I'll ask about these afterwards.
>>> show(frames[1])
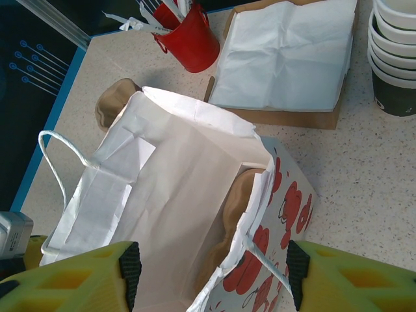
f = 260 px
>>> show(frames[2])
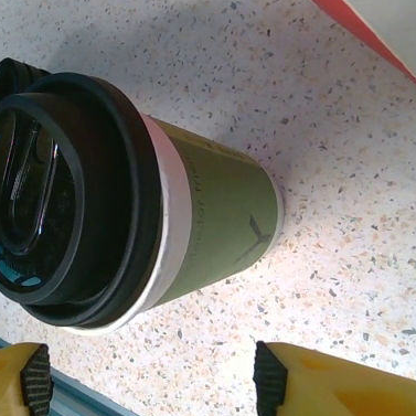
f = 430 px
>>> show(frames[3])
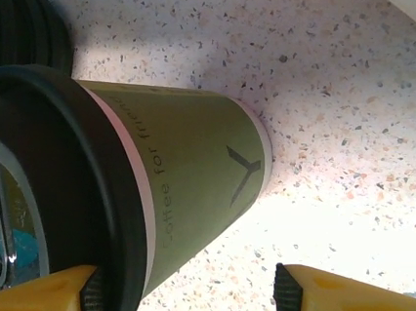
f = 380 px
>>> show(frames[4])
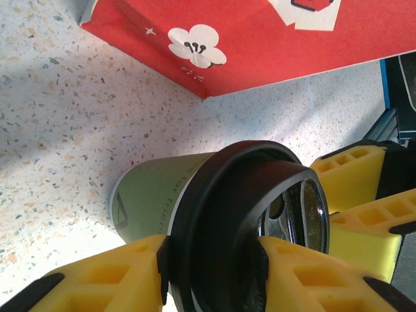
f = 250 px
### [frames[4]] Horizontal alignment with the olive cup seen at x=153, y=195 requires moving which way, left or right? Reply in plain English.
I'd say left.

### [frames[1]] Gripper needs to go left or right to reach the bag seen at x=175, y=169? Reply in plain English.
Confirmed: left.

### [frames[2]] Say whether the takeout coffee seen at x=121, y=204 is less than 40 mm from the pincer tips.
No

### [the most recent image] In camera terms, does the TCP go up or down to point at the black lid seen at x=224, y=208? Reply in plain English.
Direction: up.

